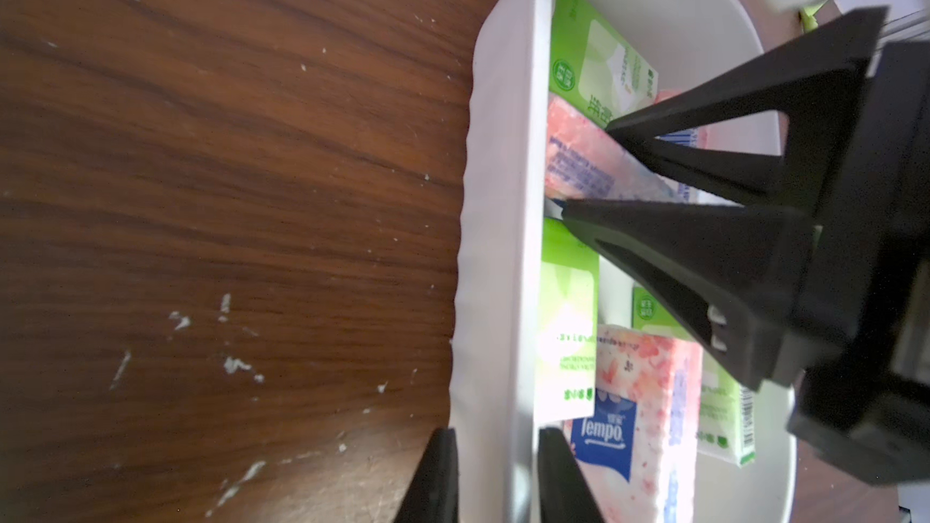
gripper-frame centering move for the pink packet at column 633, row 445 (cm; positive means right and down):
[4.9, 4.6]
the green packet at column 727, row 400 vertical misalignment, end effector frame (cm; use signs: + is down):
5.2
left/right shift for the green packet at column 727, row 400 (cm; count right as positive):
10.1
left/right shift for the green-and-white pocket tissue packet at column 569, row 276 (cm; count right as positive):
2.4
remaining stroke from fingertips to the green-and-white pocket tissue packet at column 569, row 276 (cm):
5.7
